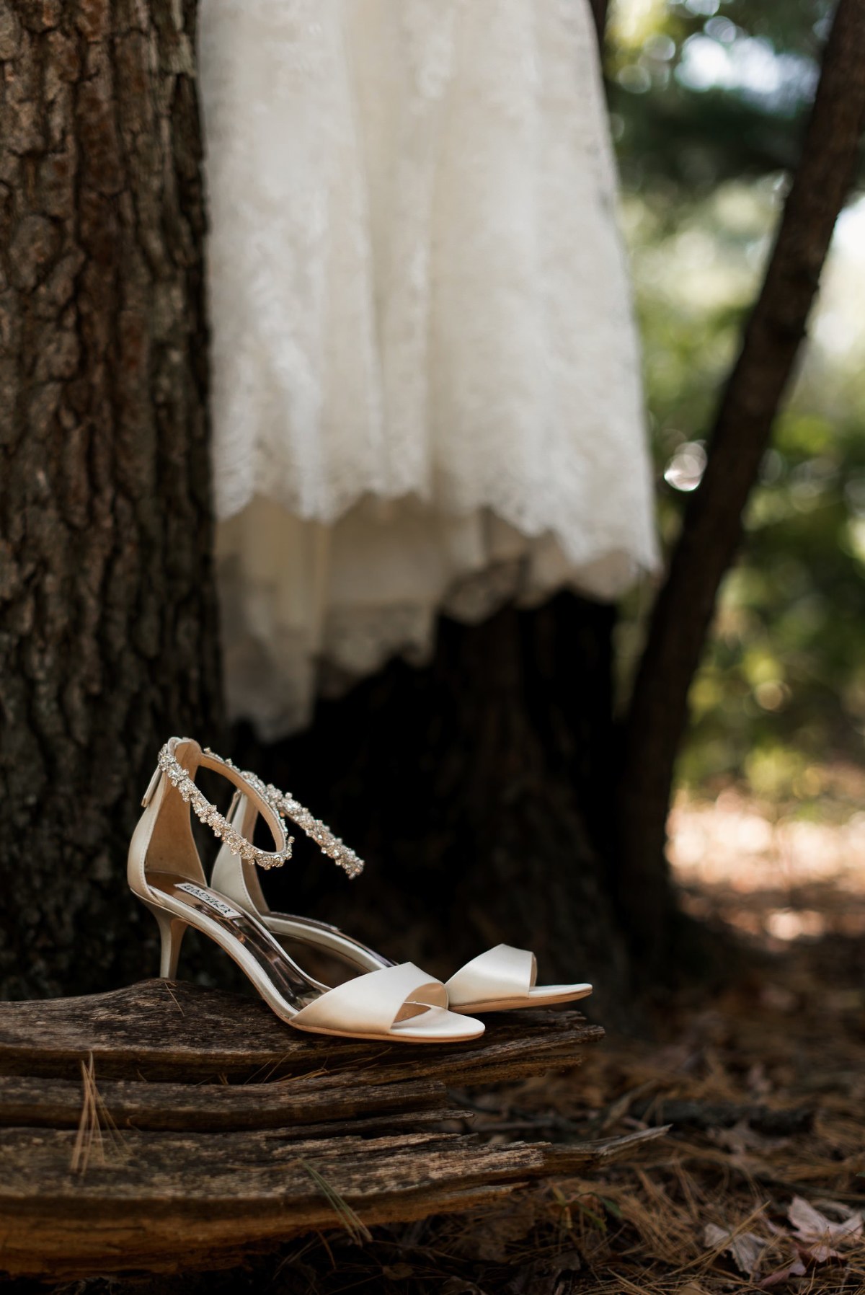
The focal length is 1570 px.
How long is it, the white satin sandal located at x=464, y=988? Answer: Roughly 23.1 centimeters.
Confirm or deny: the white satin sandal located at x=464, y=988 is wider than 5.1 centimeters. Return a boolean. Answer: True
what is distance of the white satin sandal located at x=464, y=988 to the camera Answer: Roughly 87.8 centimeters.
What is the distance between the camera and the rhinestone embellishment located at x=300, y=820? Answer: Roughly 95.6 centimeters.
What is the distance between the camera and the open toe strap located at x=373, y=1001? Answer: Roughly 83.5 centimeters.
